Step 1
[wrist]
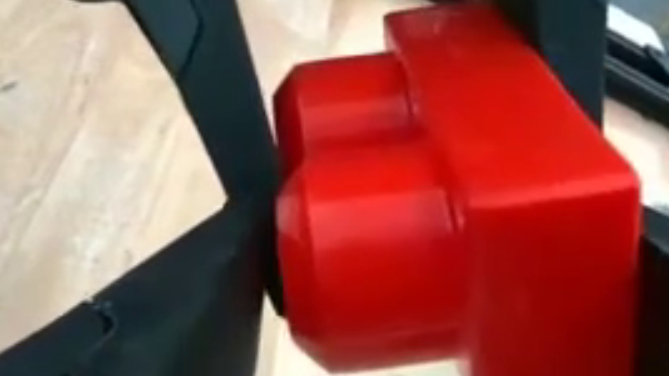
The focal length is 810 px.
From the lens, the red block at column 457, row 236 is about 90 mm away.
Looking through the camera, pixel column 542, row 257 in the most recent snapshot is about 88 mm away.
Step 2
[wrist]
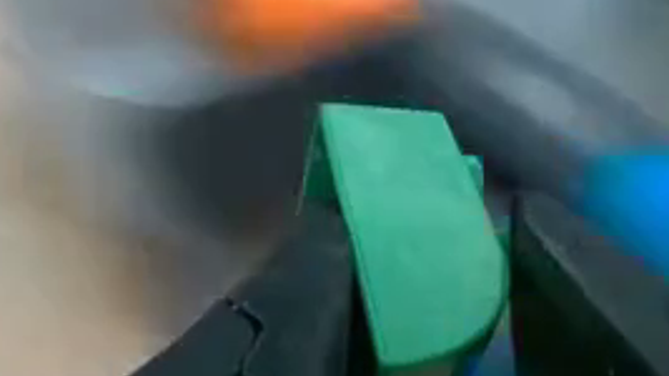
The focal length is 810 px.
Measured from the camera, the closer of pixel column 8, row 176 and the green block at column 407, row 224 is the green block at column 407, row 224.
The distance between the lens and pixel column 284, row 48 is 364 mm.
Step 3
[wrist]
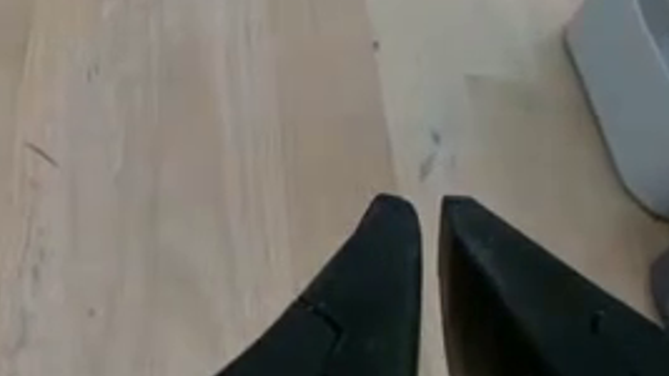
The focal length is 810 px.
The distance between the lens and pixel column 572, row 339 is 67 mm.
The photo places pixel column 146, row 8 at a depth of 312 mm.
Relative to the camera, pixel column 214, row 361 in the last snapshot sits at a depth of 255 mm.
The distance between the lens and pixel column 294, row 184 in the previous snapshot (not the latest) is 386 mm.
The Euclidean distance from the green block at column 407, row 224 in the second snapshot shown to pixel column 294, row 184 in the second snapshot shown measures 286 mm.
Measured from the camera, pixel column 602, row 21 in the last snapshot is 389 mm away.
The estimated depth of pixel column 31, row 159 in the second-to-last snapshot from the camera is 371 mm.
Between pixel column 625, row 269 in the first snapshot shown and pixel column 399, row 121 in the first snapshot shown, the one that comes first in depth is pixel column 625, row 269 in the first snapshot shown.
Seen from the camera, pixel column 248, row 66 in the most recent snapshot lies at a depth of 319 mm.
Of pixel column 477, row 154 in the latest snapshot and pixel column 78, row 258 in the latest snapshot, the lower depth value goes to pixel column 78, row 258 in the latest snapshot.
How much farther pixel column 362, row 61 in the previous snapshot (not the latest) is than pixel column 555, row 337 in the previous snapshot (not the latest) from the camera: 274 mm.
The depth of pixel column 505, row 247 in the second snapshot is 109 mm.
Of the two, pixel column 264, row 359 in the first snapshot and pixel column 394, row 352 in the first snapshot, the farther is pixel column 264, row 359 in the first snapshot.
